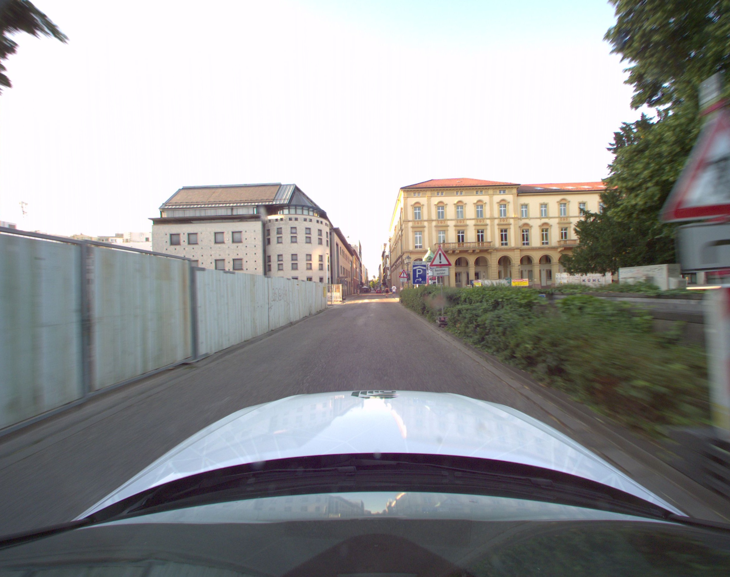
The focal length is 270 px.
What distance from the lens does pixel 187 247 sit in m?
36.5

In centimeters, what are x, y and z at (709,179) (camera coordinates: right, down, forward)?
(238, -75, 192)

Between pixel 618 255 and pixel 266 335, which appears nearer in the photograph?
pixel 266 335

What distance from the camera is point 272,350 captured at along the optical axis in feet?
24.0

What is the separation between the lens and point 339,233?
4884 cm

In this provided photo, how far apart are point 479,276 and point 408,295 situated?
1423 inches

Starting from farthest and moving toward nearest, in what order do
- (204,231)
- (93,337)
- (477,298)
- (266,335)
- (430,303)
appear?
(204,231) → (430,303) → (266,335) → (477,298) → (93,337)

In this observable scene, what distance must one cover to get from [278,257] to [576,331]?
122 feet

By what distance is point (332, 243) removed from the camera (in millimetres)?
45009

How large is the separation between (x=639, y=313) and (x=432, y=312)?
623 centimetres

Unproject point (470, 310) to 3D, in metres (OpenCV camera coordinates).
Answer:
(2.97, 0.70, 8.07)

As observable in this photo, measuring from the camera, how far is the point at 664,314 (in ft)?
22.0

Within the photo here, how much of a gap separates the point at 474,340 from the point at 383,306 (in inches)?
648

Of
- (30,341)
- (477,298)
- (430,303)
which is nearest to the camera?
(30,341)

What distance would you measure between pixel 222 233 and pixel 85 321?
1474 inches

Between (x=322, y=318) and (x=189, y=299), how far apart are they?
31.4 ft

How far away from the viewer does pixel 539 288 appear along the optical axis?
36.3ft

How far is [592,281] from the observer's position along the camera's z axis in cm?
3946

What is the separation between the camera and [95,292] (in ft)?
12.8

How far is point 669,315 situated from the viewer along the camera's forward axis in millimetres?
6585

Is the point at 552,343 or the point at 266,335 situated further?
the point at 266,335

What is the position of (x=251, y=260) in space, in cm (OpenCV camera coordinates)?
(-1581, -342, 3637)

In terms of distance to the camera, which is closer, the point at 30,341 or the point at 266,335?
the point at 30,341
